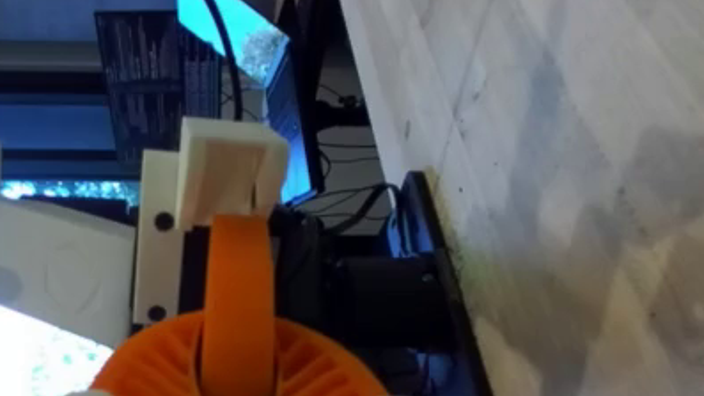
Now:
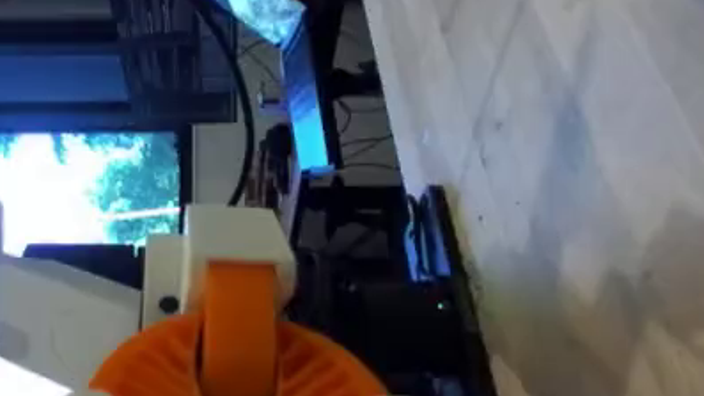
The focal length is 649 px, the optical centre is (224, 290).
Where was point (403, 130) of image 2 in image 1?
[384, 126]
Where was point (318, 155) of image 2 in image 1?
[301, 185]
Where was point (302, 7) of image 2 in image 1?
[286, 39]
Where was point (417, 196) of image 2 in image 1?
[399, 184]
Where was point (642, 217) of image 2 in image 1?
[615, 141]
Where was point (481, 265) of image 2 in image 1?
[461, 235]
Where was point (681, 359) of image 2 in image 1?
[659, 266]
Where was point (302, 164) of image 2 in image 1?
[285, 194]
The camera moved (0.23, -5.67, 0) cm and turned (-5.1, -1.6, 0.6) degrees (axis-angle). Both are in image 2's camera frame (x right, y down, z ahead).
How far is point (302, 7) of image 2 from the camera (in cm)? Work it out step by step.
Same point in image 1: (286, 39)
Lens distortion: small
With the camera's turn undone = (286, 39) rotated by (5.1, 1.6, -0.6) degrees = (304, -32)
Shift in y = -32 − 7 = -39 px
Pixels from centre = -32 − 290 = -322 px
Depth = (focal length × move down − pixels from centre × move ahead) ÷ shift = (649 × (-5.67) − (-322) × 0) ÷ (-39) = (-3679.83 − 0) ÷ (-39) = -3679.83 ÷ (-39) = 94.4 cm
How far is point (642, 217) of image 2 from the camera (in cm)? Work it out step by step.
Same point in image 1: (615, 141)
Lens distortion: small
With the camera's turn undone = (615, 141) rotated by (5.1, 1.6, -0.6) degrees = (649, 71)
Shift in y = 71 − 217 = -146 px
Pixels from centre = 71 − 290 = -219 px
Depth = (focal length × move down − pixels from centre × move ahead) ÷ shift = (649 × (-5.67) − (-219) × 0) ÷ (-146) = (-3679.83 − 0) ÷ (-146) = -3679.83 ÷ (-146) = 25.2 cm
